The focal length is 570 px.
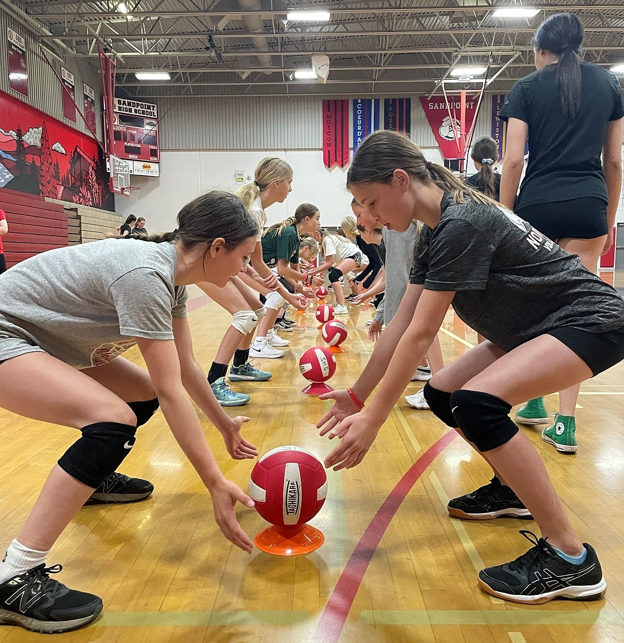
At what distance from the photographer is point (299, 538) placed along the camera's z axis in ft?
7.09

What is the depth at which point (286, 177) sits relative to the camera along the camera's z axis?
14.6 feet

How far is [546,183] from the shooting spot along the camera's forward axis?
2816 millimetres

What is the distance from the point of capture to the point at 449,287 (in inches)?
68.9

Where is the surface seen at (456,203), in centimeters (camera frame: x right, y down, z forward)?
(47, -38, 185)

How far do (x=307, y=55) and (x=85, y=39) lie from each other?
22.1 feet

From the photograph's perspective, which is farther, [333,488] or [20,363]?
[333,488]

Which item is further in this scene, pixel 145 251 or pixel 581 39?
pixel 581 39

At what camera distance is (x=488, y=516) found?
2.35 metres

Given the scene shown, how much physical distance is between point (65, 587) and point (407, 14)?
16.1 metres

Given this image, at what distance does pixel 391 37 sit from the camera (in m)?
17.3

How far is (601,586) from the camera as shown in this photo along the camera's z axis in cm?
177

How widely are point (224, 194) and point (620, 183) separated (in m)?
2.11

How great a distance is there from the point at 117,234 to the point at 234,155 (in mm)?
18677

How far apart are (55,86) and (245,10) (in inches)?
234

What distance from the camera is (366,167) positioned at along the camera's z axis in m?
1.87

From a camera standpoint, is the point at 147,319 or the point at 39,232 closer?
the point at 147,319

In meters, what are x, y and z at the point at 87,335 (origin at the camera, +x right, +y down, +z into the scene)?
(-0.73, 0.05, 1.86)

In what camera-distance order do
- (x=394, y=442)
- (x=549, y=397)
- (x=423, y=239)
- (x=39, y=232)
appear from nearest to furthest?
(x=423, y=239), (x=394, y=442), (x=549, y=397), (x=39, y=232)

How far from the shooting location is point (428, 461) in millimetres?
2984

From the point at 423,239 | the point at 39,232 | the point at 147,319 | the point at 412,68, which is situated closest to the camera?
the point at 147,319

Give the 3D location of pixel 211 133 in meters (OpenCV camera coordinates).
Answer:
(-3.53, -6.62, 19.98)

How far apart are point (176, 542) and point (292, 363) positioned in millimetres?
3613
